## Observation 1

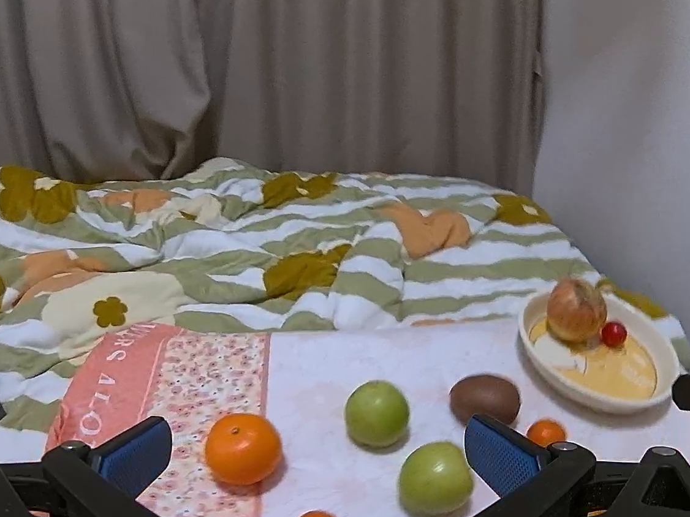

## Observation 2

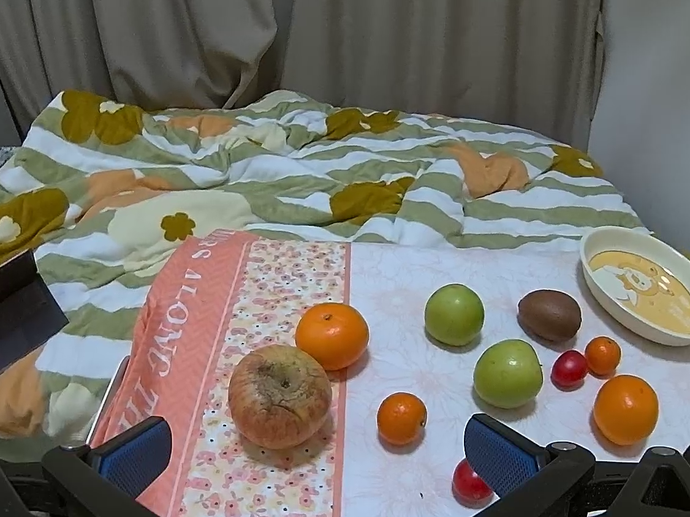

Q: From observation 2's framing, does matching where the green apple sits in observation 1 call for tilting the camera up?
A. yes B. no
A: A
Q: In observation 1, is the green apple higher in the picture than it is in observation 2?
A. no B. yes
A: A
